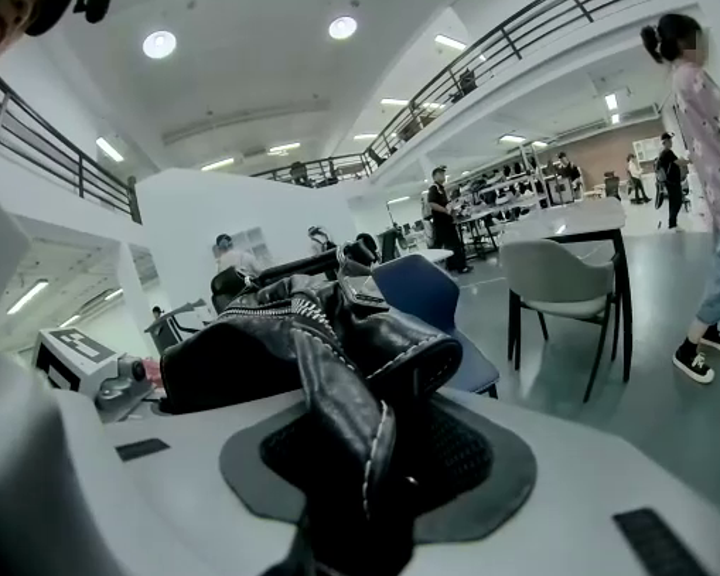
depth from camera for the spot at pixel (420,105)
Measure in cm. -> 344 centimeters.
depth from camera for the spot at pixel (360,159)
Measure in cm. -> 522 centimeters.
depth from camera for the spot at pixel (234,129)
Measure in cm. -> 431 centimeters.
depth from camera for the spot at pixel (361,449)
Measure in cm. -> 7 centimeters.
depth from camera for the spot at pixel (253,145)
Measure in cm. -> 492 centimeters.
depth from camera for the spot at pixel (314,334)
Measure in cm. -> 10 centimeters.
